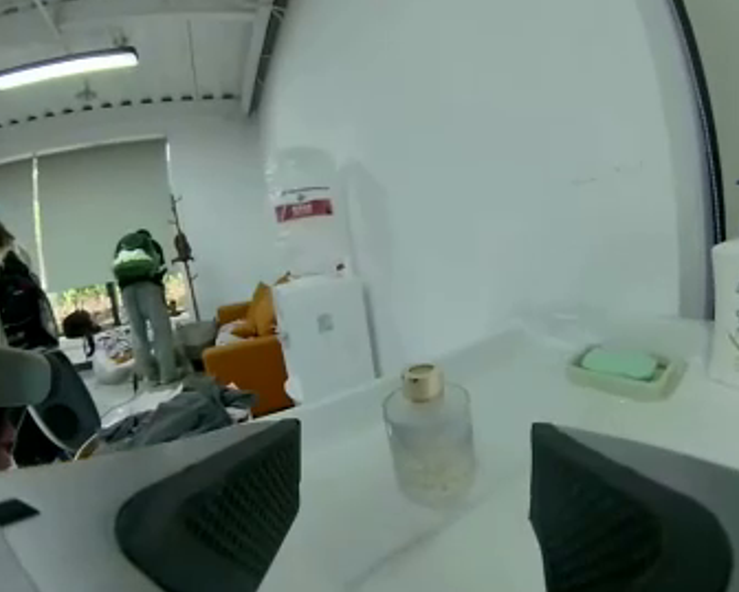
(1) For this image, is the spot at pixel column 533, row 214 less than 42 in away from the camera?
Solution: yes
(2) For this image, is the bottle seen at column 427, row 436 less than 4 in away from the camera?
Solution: no
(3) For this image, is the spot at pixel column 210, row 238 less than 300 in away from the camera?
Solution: yes
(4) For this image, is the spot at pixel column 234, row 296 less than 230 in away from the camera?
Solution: yes
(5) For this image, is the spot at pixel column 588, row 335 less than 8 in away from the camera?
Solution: no
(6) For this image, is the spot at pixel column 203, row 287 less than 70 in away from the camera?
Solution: no
